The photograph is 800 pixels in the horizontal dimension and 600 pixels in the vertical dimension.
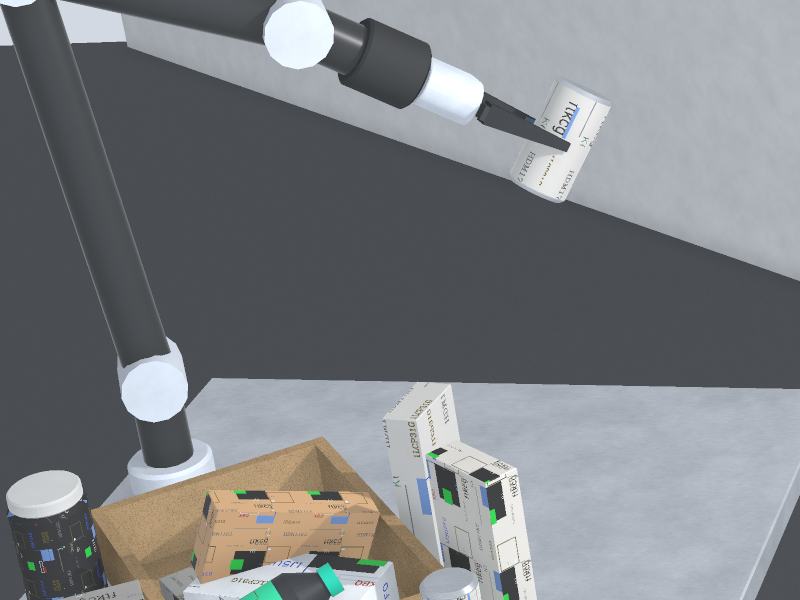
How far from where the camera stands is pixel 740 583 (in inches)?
100.33

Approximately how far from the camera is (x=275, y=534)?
8.433 feet

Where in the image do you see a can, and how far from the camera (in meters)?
(569, 123), 2.806 meters

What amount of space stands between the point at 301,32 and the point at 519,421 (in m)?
0.528

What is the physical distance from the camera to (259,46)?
271.60 inches

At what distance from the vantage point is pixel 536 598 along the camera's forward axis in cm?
253.0

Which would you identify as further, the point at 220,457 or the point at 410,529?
the point at 220,457

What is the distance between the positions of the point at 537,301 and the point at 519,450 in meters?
2.639

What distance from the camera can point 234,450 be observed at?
2977mm

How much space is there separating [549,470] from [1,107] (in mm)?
4616

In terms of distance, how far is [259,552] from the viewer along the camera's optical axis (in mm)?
2575

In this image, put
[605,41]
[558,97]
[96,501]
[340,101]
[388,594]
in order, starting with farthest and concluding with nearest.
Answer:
[340,101]
[605,41]
[96,501]
[558,97]
[388,594]

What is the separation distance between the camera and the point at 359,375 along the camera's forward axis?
530.6 centimetres

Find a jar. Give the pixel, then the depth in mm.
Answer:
[54,536], 2610 mm

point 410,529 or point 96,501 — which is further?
point 96,501

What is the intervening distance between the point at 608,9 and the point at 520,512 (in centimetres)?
322.7

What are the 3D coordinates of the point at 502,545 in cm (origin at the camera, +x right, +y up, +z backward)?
(9.6, -23.0, -248.7)

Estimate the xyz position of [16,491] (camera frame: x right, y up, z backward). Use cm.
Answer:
(-38.1, -19.0, -263.4)

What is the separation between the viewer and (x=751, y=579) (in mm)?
2557
